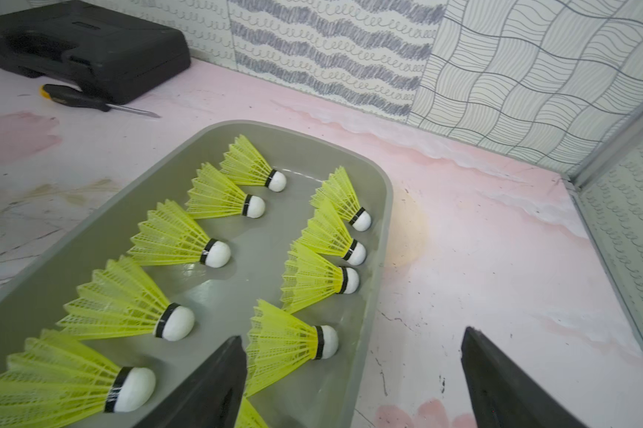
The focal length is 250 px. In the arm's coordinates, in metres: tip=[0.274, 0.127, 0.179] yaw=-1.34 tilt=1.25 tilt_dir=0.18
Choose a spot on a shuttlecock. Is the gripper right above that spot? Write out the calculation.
Shuttlecock: at (287, 342)
Spot straight below the gripper: (320, 412)
Gap right in the image: about -0.033 m
Gap up in the image: about 0.034 m
Image right, in the arm's axes = (cos(yaw), sin(yaw)) = (cos(-1.34), sin(-1.34)) = (0.229, -0.973)
Image up, in the arm's axes = (-sin(yaw), cos(yaw)) = (0.973, 0.229)
Move = gap right * image right + gap up * image up = -0.033 * (0.229, -0.973) + 0.034 * (0.973, 0.229) = (0.026, 0.040) m
Goal = tip + move = (0.274, 0.127) + (0.026, 0.040) = (0.300, 0.167) m
Distance to move = sqrt(0.026^2 + 0.040^2) = 0.048 m
Lined up (within 0.02 m)? 0.048 >= 0.02, so no
